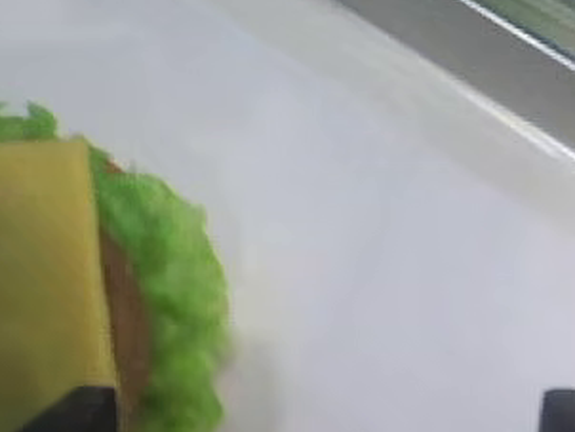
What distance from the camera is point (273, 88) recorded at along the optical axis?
0.771ft

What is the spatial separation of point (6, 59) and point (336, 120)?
0.084 meters

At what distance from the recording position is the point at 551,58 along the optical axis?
208mm

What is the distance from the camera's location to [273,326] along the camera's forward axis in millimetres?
226

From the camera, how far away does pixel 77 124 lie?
23.7cm

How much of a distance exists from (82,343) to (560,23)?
12.2 centimetres

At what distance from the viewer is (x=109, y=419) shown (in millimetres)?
113

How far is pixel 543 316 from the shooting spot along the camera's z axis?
0.222 meters

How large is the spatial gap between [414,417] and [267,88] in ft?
0.292

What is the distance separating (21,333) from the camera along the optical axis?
17.8 cm

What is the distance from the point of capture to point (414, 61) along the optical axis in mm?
233

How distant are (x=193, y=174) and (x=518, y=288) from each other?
0.085m

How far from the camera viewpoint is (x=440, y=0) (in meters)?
0.217

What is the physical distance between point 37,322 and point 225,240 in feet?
0.205

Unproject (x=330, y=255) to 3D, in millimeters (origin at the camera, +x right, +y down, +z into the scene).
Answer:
(11, 10, 227)

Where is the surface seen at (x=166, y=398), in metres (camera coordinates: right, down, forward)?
(-0.027, 0.040, 0.204)

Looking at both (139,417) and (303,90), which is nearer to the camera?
(139,417)

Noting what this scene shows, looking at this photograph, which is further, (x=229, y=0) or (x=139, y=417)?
(x=229, y=0)

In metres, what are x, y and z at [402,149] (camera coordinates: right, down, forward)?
(0.029, -0.017, 0.230)

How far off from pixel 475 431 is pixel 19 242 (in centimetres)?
11.3
